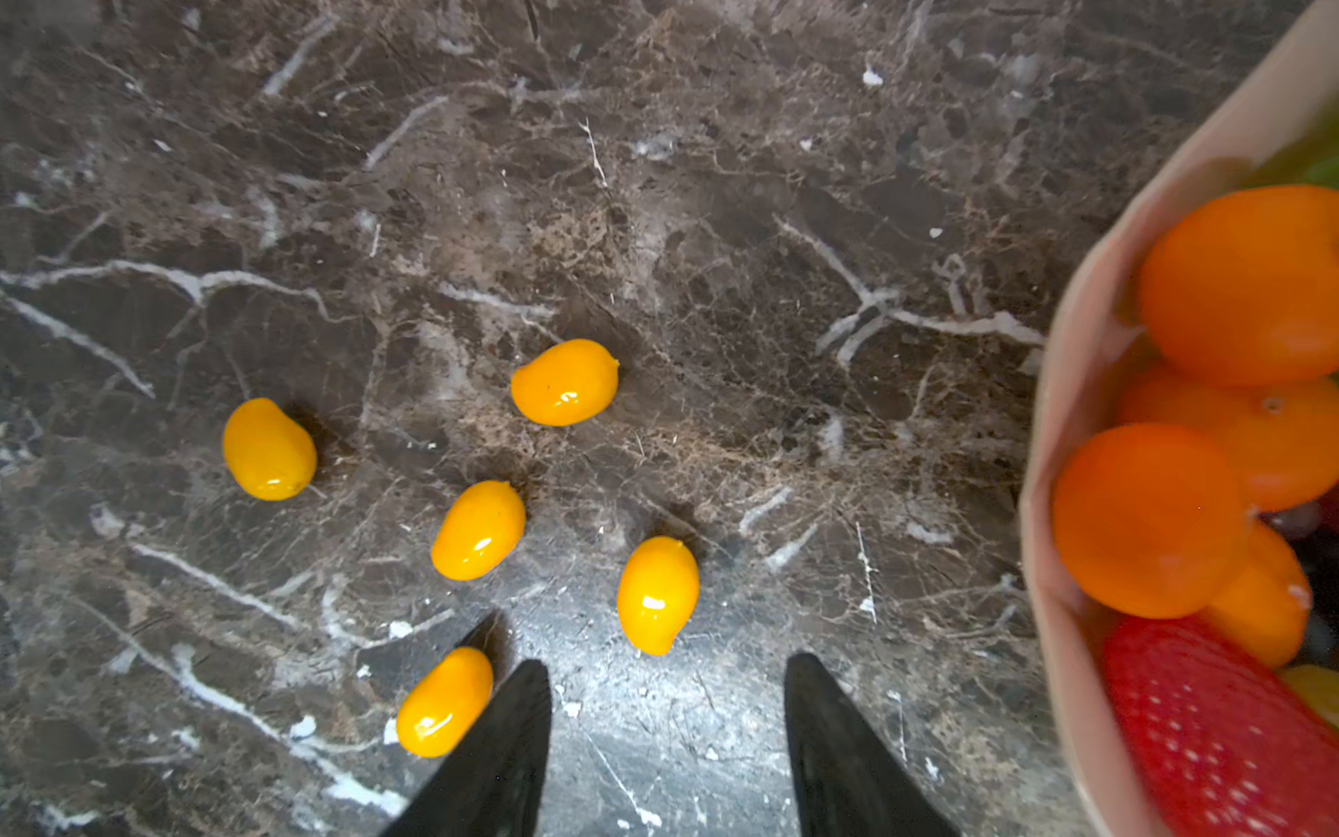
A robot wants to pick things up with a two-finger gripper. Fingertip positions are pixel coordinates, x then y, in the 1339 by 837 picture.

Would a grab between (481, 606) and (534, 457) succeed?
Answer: Yes

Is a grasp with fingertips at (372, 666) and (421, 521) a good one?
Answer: No

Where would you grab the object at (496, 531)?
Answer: [[441, 492], [546, 561]]

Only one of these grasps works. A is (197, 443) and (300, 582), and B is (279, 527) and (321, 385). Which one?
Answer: B

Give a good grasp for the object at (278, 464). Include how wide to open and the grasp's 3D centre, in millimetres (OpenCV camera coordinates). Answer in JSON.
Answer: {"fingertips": [[278, 538], [303, 354]], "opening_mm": 70, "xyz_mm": [-151, 12, 187]}

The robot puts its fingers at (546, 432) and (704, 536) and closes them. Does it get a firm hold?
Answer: No

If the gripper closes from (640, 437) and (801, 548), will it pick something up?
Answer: No

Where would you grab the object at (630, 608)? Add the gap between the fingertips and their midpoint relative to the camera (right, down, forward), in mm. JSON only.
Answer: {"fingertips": [[600, 551], [718, 621]], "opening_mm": 49, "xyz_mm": [-4, 59, 173]}

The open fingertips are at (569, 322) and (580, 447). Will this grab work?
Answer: Yes

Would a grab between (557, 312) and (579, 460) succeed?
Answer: Yes

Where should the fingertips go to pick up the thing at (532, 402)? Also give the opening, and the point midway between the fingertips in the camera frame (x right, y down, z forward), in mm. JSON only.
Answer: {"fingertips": [[566, 315], [580, 453]], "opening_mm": 49, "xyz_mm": [-36, -10, 176]}

